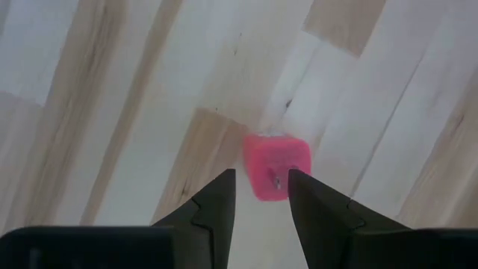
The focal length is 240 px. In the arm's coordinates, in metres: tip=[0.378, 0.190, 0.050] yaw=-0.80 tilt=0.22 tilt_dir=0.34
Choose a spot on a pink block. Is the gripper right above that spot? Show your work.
Pink block: pixel (276, 166)
Where the gripper would land: (256, 163)
Offset right in the picture ≈ 0.012 m
Offset up in the picture ≈ -0.002 m
Picture right, in the arm's axes = (cos(yaw), sin(yaw)) = (cos(-0.80), sin(-0.80)) = (0.697, -0.717)
Picture up, in the arm's axes = (-sin(yaw), cos(yaw)) = (0.717, 0.697)
Move = offset right × picture right + offset up × picture up = 0.012 × (0.697, -0.717) + (-0.002) × (0.717, 0.697) = (0.007, -0.010) m
New position = tip + move = (0.378, 0.190) + (0.007, -0.010) = (0.385, 0.180) m
Length of the move = √(0.007² + (-0.010)²) = 0.012 m
Lined up (within 0.02 m)? 0.012 < 0.02, so yes
